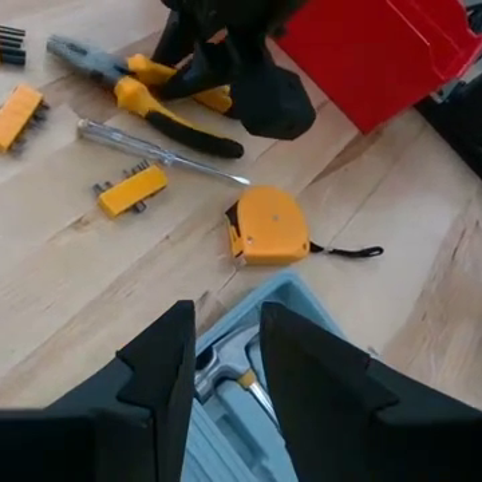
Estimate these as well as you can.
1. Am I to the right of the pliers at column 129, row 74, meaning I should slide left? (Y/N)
Y
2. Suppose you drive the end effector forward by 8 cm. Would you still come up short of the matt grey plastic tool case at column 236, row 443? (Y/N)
Y
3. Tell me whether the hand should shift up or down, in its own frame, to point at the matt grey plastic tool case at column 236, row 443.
Down
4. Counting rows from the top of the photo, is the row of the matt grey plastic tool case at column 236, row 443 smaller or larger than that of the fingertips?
Larger
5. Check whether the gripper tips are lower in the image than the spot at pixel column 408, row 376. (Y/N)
N
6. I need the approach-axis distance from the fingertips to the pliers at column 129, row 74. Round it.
Around 0.25 m
